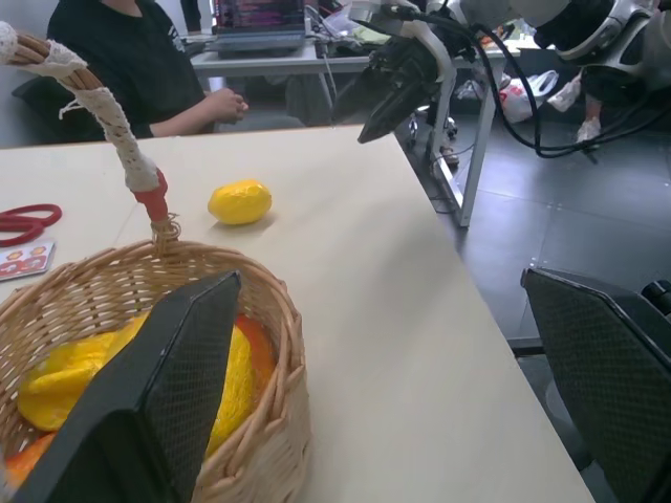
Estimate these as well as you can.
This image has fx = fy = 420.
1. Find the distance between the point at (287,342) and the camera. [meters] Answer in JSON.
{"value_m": 0.235}
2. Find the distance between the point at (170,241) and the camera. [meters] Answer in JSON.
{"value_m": 0.311}
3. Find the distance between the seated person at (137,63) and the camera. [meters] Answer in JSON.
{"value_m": 0.939}
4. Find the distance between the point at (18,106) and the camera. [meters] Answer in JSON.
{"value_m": 0.914}
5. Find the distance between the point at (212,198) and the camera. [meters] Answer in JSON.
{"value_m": 0.505}
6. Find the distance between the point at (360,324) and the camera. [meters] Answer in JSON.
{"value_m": 0.382}
